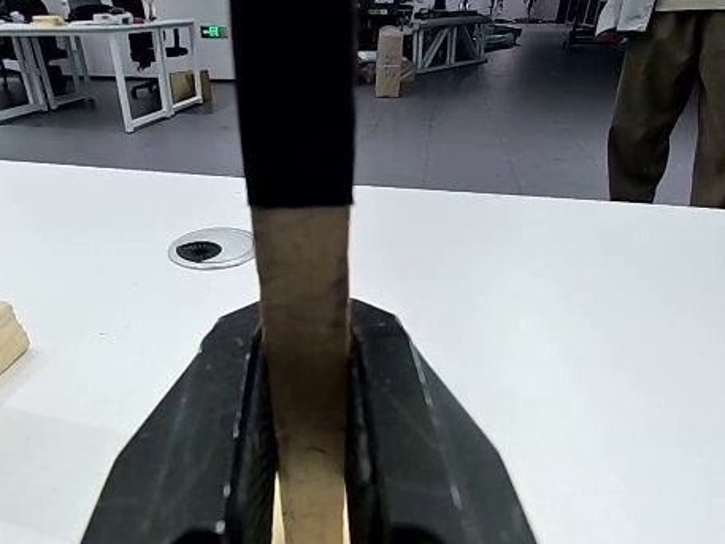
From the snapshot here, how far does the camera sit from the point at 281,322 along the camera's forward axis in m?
0.06

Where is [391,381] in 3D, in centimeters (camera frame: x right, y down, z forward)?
(0.4, 1.5, 6.8)

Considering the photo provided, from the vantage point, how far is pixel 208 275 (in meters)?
0.25

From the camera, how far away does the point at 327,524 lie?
0.282 ft

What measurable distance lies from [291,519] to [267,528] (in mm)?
23

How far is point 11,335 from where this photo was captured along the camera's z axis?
0.622ft

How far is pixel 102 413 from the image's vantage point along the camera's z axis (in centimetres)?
16.5

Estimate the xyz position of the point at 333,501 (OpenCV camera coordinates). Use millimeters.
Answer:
(-5, 40, 83)

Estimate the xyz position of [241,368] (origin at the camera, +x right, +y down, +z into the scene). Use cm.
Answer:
(-1.7, 1.4, 6.8)

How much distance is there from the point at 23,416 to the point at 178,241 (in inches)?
5.63

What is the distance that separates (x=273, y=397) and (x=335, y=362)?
0.01 meters

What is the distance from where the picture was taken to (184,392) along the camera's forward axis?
64 mm

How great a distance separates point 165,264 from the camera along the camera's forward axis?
260 mm

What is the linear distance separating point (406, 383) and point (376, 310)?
0.02m

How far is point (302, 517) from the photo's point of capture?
8.5 centimetres

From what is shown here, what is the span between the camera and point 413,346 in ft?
0.24

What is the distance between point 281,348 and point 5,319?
18.4cm
